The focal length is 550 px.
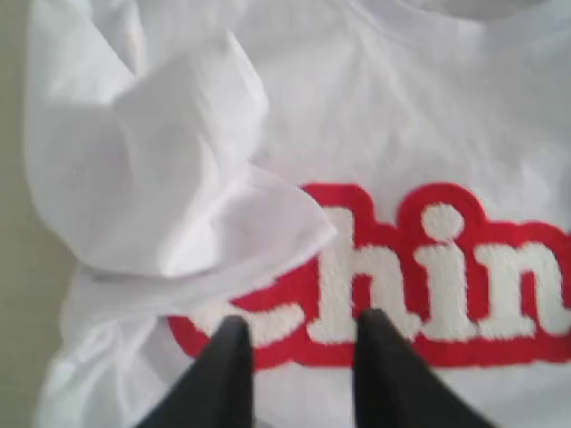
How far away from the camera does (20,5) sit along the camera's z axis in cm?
28.0

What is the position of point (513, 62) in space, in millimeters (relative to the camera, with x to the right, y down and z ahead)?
(112, -74, 267)

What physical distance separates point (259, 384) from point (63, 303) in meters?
0.184

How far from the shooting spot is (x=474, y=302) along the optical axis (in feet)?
0.789

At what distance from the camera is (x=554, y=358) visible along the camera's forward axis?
24.0 cm

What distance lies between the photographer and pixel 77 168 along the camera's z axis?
230mm

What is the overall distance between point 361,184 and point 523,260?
0.261ft

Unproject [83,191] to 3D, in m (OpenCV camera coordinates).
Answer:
(-0.082, -0.009, 0.229)

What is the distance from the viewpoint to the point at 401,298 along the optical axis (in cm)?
24.3

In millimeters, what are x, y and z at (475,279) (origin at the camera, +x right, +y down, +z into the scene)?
(84, 29, 242)

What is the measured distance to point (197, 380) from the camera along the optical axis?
88mm

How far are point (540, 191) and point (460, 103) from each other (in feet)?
0.181

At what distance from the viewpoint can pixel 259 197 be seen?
0.817 feet

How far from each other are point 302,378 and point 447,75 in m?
0.158

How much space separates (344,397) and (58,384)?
0.557 ft

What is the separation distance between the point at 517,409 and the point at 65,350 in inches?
7.49

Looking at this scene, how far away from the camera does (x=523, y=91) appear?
0.264m

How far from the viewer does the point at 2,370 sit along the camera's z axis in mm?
239
